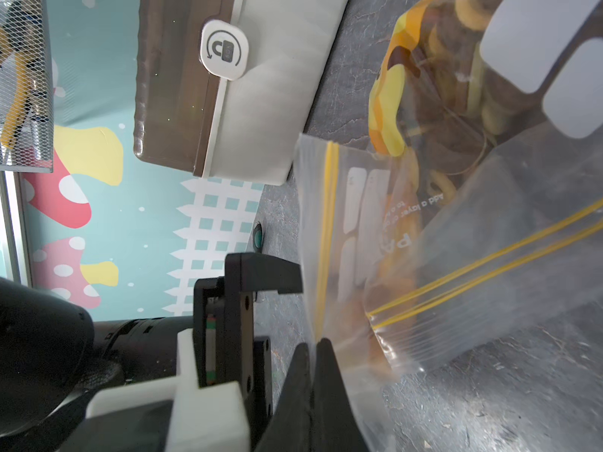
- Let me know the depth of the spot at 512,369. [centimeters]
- 14.0 cm
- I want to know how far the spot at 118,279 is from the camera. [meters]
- 0.625 m
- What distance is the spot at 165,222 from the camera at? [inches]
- 23.3 in
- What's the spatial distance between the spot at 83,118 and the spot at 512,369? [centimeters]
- 63.1 cm
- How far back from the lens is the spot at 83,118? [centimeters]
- 44.4 cm
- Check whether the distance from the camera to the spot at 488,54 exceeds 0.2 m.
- No
